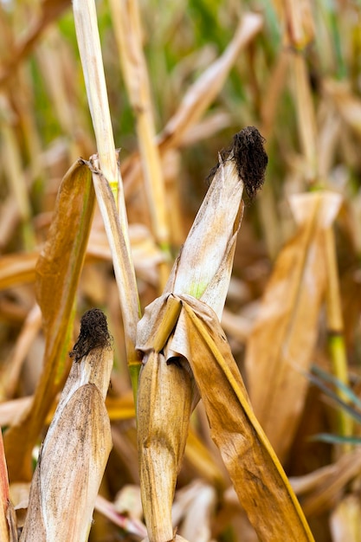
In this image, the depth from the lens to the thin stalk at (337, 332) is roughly 105.6 cm.
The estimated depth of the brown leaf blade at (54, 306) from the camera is 74.2 cm.
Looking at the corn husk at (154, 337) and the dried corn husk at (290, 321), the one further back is the dried corn husk.
